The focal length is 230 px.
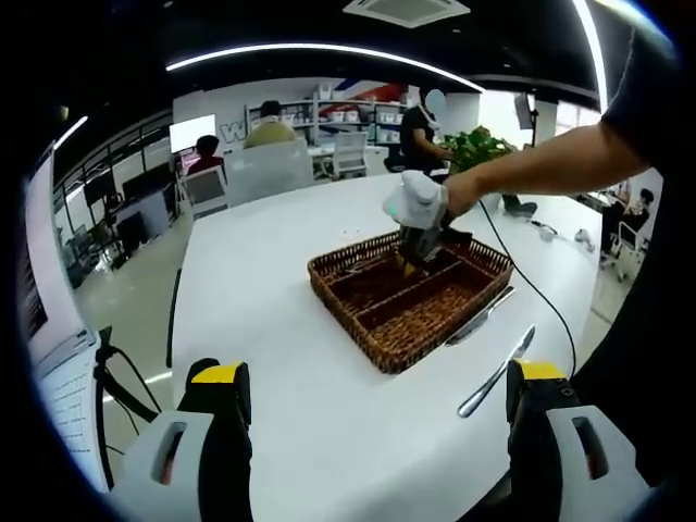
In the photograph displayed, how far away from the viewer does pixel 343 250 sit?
0.457 metres

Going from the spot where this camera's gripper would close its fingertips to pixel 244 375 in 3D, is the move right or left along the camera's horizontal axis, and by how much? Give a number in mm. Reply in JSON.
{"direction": "left", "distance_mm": 59}

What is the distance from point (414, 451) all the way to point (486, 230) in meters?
0.656

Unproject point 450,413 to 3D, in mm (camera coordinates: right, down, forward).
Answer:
(99, 178, 227)

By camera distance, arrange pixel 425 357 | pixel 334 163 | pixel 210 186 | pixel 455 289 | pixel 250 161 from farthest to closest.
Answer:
pixel 334 163
pixel 210 186
pixel 250 161
pixel 455 289
pixel 425 357

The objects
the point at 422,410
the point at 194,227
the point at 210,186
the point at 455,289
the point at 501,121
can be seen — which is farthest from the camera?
the point at 501,121

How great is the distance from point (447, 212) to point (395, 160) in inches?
68.61

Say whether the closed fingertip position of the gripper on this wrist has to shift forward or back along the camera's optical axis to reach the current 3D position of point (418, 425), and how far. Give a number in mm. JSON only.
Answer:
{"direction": "forward", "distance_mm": 94}

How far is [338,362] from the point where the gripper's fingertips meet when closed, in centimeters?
19.4

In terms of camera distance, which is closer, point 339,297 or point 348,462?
point 348,462

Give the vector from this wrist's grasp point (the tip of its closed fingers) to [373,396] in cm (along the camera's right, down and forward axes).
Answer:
(0.7, 10.9, 13.0)

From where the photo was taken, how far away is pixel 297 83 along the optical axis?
3525 mm

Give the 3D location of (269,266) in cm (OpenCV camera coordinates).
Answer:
(-23.0, -0.2, 49.1)

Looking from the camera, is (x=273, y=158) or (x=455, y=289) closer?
(x=455, y=289)

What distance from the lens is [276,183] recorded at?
1044 mm

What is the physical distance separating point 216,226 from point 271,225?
0.258 meters

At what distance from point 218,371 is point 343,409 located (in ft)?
0.656

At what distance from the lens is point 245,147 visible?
1.752 meters

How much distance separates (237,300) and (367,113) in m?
3.794

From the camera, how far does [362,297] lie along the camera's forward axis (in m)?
0.400

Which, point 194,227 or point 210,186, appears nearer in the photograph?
point 194,227

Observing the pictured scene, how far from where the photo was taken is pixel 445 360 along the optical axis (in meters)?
0.295

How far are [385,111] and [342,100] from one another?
1059 millimetres

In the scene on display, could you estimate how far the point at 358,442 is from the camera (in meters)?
0.203

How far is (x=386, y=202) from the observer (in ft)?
1.022

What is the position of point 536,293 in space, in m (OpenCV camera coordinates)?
(0.364, 0.055, 0.403)

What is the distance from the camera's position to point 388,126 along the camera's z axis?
4.594 metres
